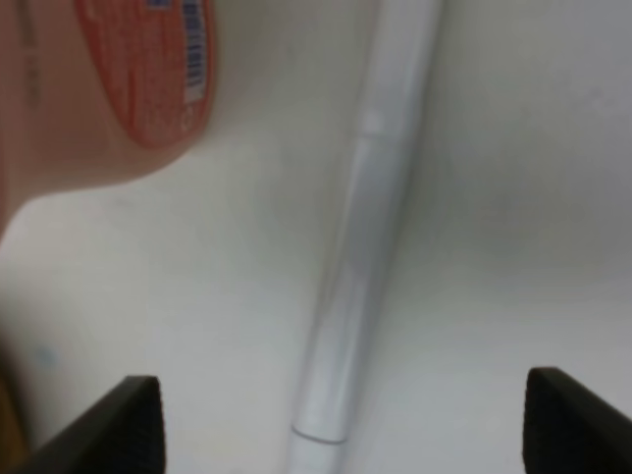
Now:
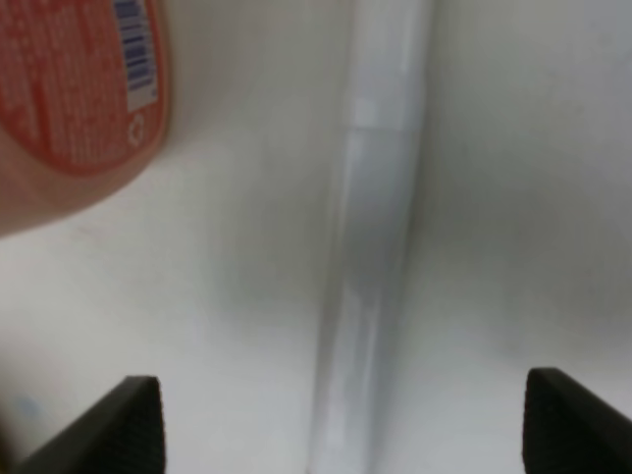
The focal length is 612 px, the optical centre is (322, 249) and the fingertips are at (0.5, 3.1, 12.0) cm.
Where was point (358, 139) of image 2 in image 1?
[365, 144]
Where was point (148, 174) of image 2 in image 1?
[186, 158]
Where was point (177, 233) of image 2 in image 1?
[202, 212]
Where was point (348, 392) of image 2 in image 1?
[333, 361]
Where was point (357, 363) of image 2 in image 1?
[344, 334]
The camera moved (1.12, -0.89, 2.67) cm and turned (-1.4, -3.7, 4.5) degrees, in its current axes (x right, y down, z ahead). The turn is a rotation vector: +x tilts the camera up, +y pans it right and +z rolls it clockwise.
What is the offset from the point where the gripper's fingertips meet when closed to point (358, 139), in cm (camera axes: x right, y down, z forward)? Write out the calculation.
Match in image 1: (365, 144)
Lens distortion: small
Corrected for the turn = (365, 144) rotated by (1.4, 3.7, -4.5) degrees = (396, 123)
Parallax in x = 396 − 358 = 38 px
Pixels from centre = 396 − 322 = 74 px
Depth = (focal length × move right − pixels from centre × move ahead) / parallax = (612 × 1.12 − 74 × 2.67) / 38 = (685.44 − 197.58) / 38 = 487.86 / 38 = 12.8 cm
Right of the camera = (x − centre x) × depth / focal length = (358 − 322) × 12.8 / 612 = 0.8 cm
Down from the camera = (y − centre y) × depth / focal length = (139 − 249) × 12.8 / 612 = -2.3 cm
From the fingertips = (right, down, depth) − fingertips = (0.8, -2.3, 12.8) − (0.5, 3.1, 12.0) = (0.3, -5.4, 0.8) cm
Would closing now pinch that exact spot? no
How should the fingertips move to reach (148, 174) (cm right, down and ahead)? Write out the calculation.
Match in image 1: (186, 158)
Lens distortion: small
Corrected for the turn = (186, 158) rotated by (1.4, 3.7, -4.5) degrees = (219, 153)
Parallax in x = 219 − 148 = 71 px
Pixels from centre = 219 − 322 = -103 px
Depth = (focal length × move right − pixels from centre × move ahead) / parallax = (612 × 1.12 − (-103) × 2.67) / 71 = (685.44 − (-275.01)) / 71 = 960.45 / 71 = 13.5 cm
Right of the camera = (x − centre x) × depth / focal length = (148 − 322) × 13.5 / 612 = -3.8 cm
Down from the camera = (y − centre y) × depth / focal length = (174 − 249) × 13.5 / 612 = -1.7 cm
From the fingertips = (right, down, depth) − fingertips = (-3.8, -1.7, 13.5) − (0.5, 3.1, 12.0) = (-4.3, -4.8, 1.5) cm
Would closing now pinch that exact spot? no
